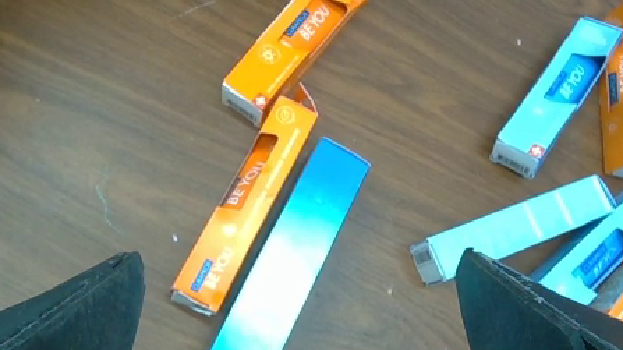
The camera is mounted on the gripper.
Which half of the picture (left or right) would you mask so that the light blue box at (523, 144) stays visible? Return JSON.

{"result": "left"}

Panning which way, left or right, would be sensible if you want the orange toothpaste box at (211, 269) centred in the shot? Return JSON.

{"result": "left"}

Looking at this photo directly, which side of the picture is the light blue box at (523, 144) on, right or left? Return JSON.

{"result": "right"}

